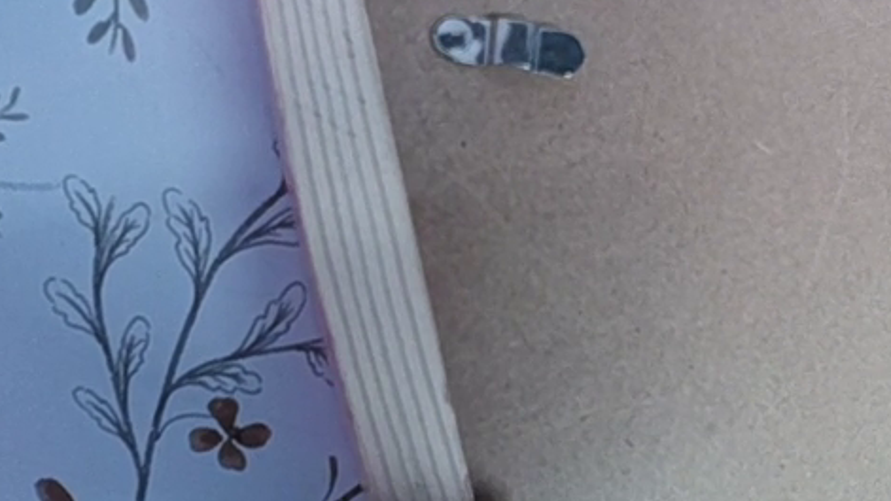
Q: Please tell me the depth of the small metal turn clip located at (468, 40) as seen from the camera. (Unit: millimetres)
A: 101 mm
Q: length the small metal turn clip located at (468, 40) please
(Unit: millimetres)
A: 25 mm
